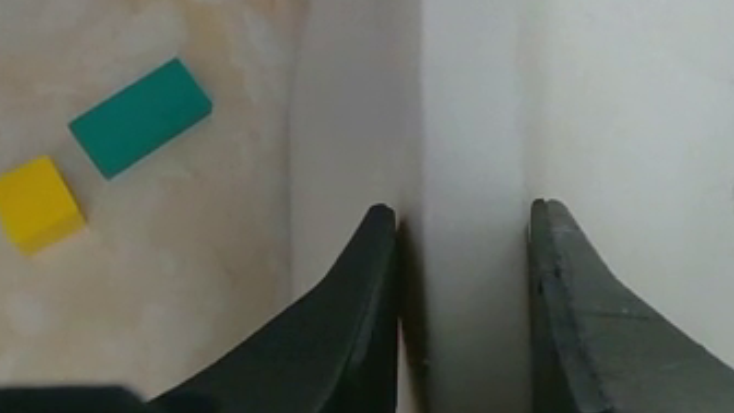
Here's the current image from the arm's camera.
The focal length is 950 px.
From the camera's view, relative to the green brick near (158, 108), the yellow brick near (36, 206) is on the left.
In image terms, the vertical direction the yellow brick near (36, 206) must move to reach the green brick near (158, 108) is up.
